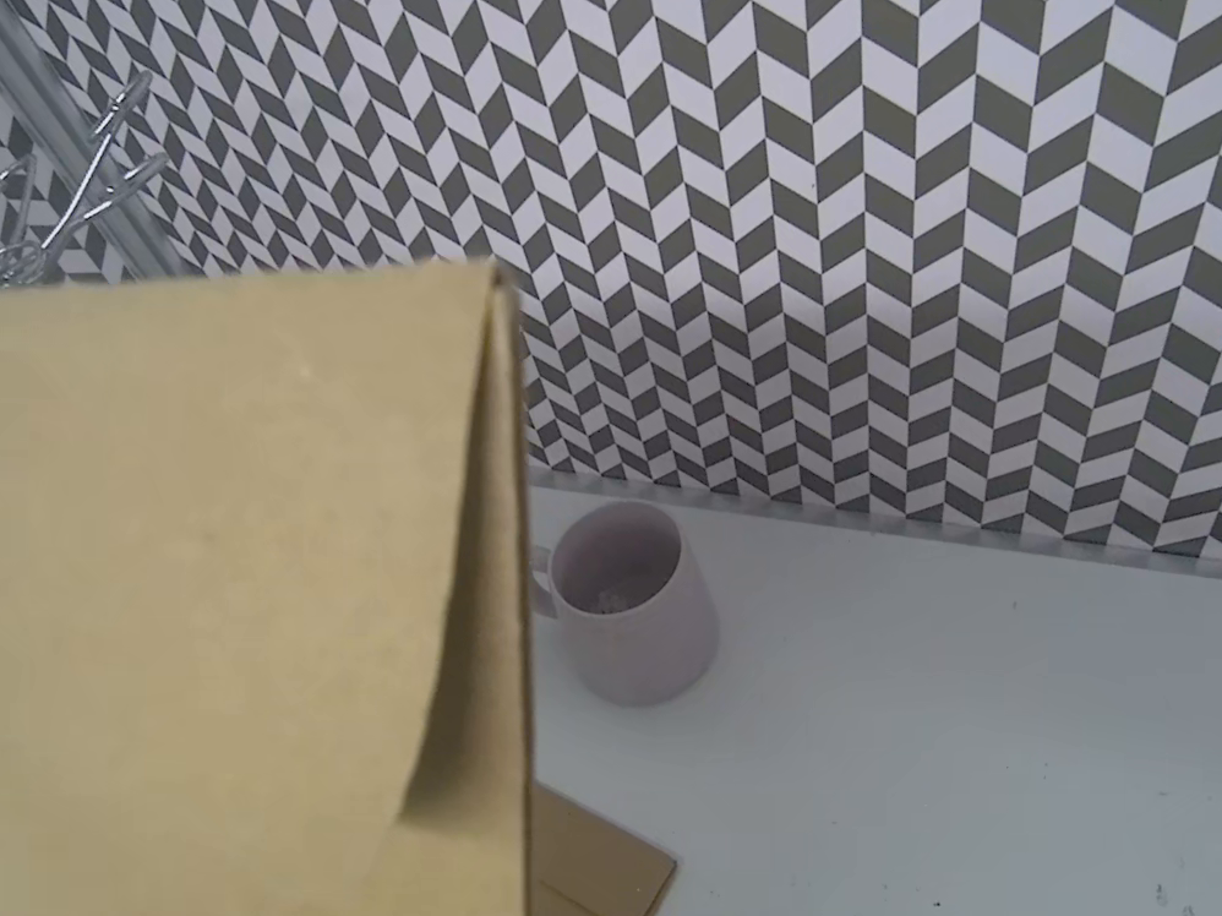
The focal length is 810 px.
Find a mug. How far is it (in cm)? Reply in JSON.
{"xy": [626, 653], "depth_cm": 51.0}
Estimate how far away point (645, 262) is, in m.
0.521
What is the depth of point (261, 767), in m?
0.096
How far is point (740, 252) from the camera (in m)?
0.485
